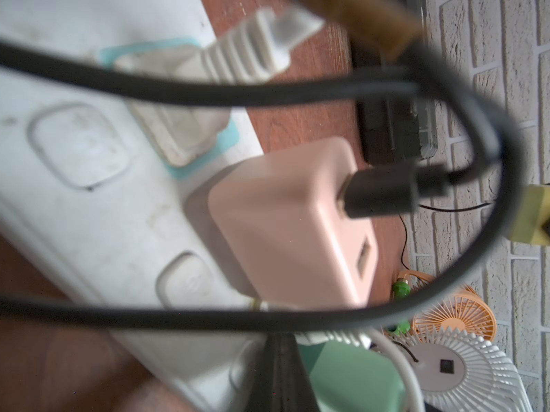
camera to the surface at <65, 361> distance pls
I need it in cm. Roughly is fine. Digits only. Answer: 7
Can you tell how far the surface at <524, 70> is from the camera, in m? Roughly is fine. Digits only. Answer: 0.45
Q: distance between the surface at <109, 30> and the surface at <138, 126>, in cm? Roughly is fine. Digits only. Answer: 2
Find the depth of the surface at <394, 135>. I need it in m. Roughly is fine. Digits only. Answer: 0.29
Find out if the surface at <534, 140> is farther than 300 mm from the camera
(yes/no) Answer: Yes.
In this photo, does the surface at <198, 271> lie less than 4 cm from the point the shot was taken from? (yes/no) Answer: No.
